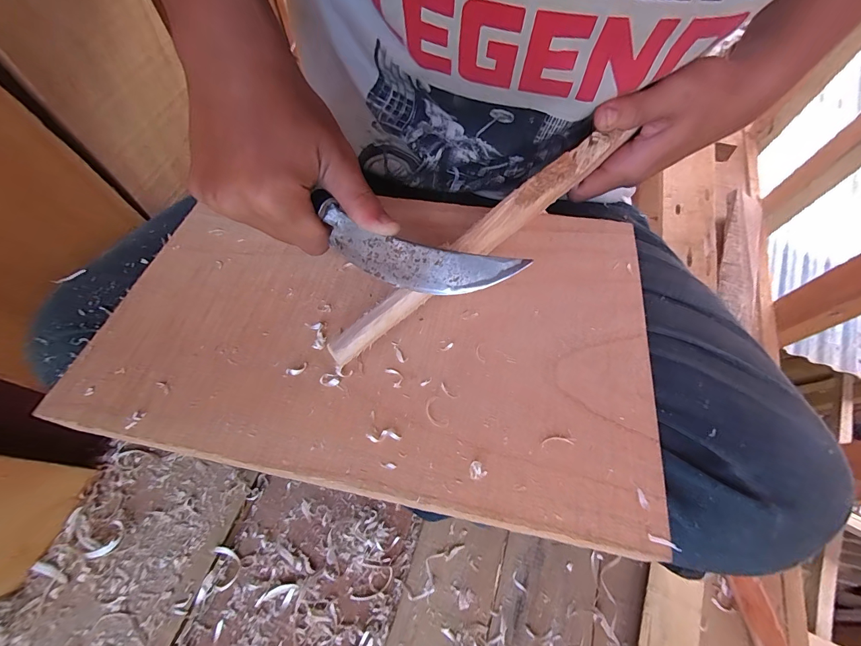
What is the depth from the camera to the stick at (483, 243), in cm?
21.1
